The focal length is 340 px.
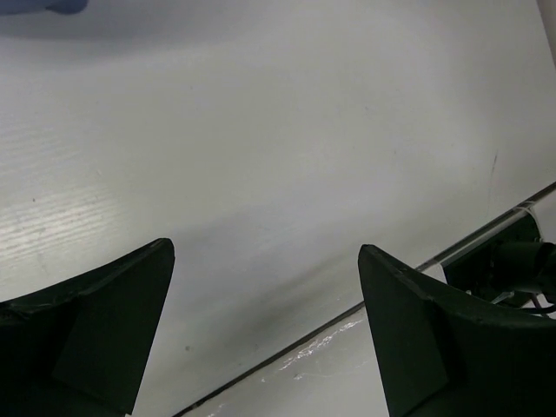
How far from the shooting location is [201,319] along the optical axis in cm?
29.2

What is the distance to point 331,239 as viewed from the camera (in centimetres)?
35.4

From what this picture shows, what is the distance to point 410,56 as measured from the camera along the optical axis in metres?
0.42

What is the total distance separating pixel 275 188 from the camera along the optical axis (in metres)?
0.33

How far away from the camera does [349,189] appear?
0.37 metres

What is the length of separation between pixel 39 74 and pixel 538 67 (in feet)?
2.22

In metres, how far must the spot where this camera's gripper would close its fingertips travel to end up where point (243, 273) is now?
0.17

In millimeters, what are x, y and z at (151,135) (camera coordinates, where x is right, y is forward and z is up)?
(-106, 286, 64)

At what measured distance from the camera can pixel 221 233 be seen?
1.003 feet

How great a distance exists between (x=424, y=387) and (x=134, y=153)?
266 mm

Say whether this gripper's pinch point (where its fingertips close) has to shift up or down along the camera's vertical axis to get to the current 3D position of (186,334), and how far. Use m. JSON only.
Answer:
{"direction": "down", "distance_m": 0.087}

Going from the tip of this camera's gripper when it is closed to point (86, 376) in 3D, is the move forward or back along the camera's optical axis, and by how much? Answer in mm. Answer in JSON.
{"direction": "back", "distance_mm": 64}

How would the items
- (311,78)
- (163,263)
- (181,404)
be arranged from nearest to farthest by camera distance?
(163,263) → (181,404) → (311,78)

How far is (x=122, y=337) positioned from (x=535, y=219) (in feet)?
1.90

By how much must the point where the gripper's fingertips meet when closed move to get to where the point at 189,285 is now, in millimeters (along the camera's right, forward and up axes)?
(-69, 141, -46)

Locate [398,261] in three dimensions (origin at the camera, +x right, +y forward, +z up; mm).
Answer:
(42, 118, -17)

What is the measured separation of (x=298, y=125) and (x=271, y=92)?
0.04 m

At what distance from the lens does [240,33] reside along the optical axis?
1.073 feet

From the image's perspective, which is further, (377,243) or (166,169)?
(377,243)

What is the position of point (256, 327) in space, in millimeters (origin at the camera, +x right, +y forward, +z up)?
(-20, 313, -106)

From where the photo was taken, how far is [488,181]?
1.540 ft

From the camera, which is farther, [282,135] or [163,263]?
[282,135]

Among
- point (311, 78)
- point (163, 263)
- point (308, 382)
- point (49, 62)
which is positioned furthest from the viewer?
point (311, 78)

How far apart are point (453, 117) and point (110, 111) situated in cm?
40.8

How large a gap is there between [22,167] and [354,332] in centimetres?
32.8

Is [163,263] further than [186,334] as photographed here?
No

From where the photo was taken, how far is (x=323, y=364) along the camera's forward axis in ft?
1.10
